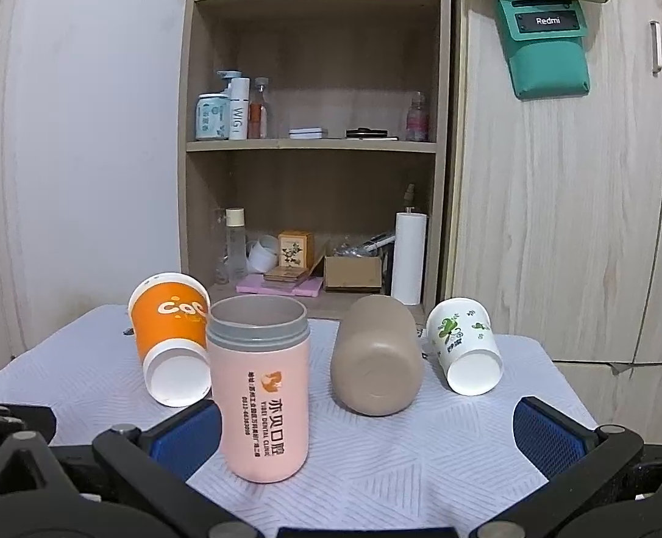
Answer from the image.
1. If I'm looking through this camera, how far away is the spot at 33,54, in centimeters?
It's about 115.0 centimeters away.
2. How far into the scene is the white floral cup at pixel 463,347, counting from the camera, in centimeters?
Around 38.5 centimeters.
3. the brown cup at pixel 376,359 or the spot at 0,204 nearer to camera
The closer one is the brown cup at pixel 376,359.
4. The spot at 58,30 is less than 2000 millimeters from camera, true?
Yes
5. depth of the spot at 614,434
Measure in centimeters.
That's 7.7 centimeters.
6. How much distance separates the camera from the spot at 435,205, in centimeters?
Somewhere near 78.9 centimeters.
